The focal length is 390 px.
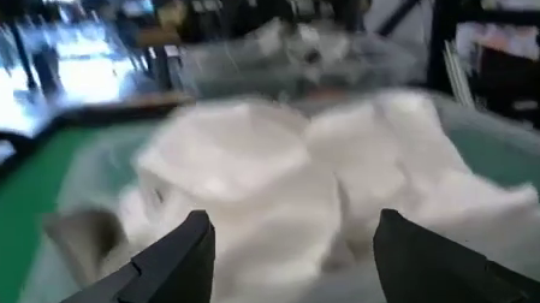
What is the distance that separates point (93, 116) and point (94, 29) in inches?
133.70

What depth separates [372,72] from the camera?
1.431ft

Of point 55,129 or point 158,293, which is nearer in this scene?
point 158,293

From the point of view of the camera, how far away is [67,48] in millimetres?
3672

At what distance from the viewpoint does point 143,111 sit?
2.347 ft

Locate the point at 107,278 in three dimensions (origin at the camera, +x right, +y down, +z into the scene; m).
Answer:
(-0.028, 0.022, 0.066)

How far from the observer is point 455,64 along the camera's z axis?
2.334 feet

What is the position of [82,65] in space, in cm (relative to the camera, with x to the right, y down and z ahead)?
(-184.3, -84.2, 376.7)

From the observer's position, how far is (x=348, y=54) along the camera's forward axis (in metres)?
0.453

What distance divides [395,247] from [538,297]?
0.108 ft

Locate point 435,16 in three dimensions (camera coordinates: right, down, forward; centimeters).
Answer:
(29.9, -24.4, 71.6)

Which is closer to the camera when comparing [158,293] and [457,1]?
[158,293]

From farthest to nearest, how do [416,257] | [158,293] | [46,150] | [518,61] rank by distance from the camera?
[518,61] > [46,150] > [416,257] > [158,293]

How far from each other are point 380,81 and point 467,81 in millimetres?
359

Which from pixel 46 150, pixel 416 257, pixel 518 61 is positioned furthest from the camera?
pixel 518 61

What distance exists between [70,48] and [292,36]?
3.868 metres

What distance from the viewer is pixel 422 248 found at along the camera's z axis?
0.080 meters

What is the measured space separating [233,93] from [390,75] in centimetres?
17.4

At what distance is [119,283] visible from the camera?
64 millimetres

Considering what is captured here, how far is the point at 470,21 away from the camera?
73.7 centimetres

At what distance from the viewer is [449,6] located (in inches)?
27.58

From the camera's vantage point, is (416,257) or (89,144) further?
(89,144)

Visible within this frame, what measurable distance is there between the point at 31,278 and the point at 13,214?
0.128 m
